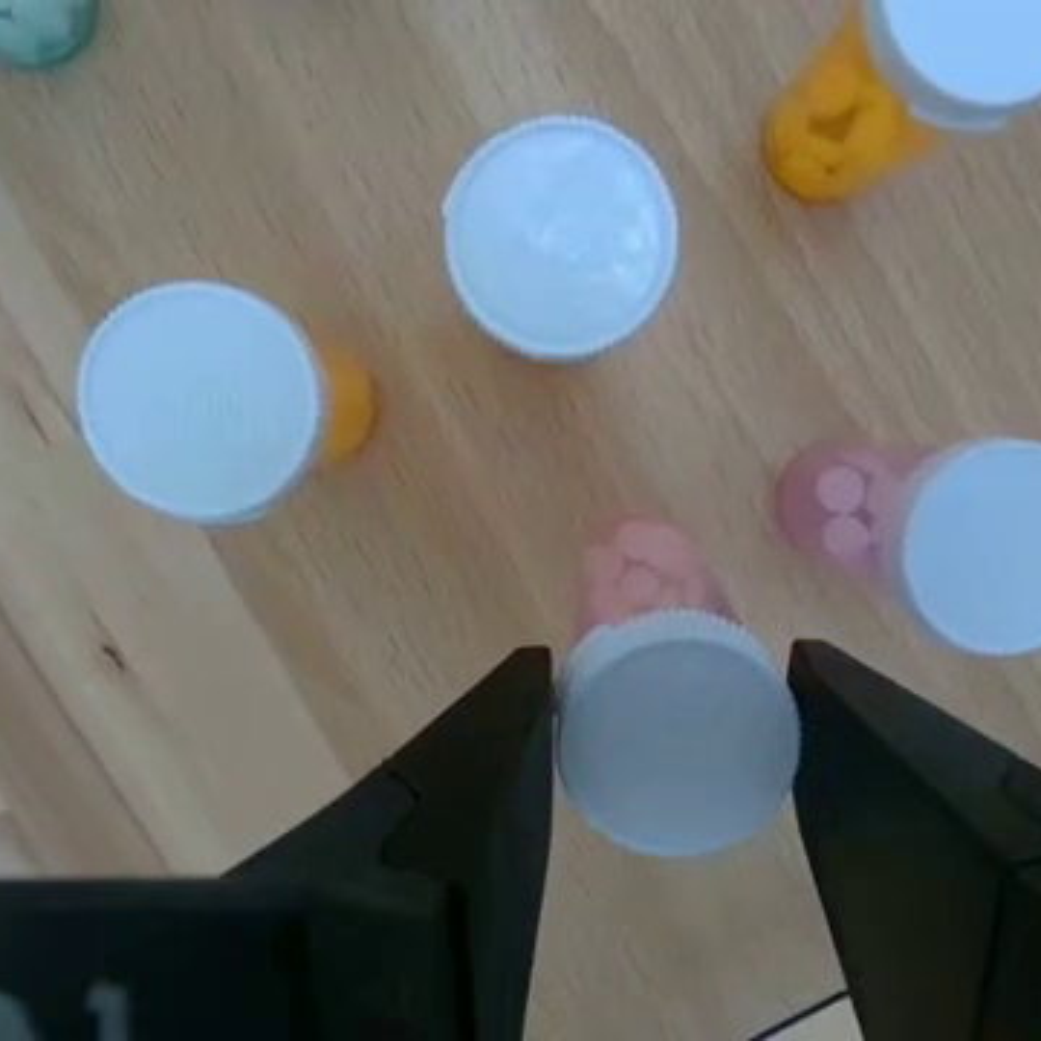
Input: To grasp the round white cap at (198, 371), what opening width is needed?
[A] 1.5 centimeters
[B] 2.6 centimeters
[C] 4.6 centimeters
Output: [B]
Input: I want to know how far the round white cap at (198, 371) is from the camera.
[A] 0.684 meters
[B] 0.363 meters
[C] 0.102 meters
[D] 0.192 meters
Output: [C]
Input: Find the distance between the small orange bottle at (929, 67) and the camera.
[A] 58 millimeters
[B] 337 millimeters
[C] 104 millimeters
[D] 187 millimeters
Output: [C]
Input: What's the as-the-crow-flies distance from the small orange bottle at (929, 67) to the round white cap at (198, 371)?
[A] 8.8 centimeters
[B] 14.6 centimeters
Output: [A]
